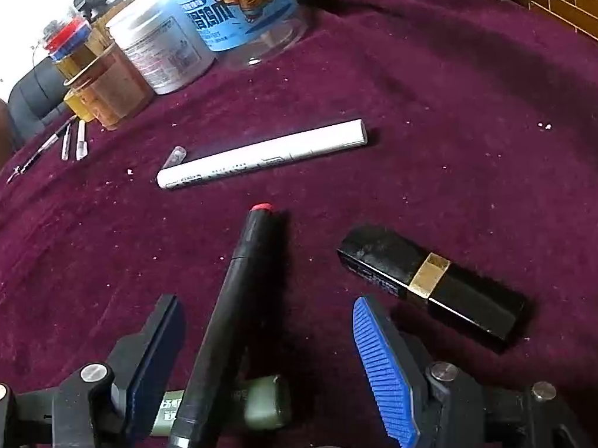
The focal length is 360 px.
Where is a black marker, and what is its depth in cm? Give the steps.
Location: (221, 351)
Edges: (197, 353), (240, 368)
Size in pixels = √((240 - 197)² + (368 - 353)²) = 46 px
True size ≈ 1.7 cm
Depth = focal length × true size / size in pixels = 360 × 1.7 / 46 = 13.3 cm
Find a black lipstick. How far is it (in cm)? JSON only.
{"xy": [433, 286], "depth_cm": 11.1}
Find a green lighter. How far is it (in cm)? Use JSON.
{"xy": [256, 410], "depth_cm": 11.6}
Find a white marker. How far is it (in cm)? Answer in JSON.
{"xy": [262, 154], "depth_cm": 20.7}
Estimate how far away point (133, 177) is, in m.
0.293
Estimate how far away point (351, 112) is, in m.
0.211
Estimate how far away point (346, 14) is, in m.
0.275
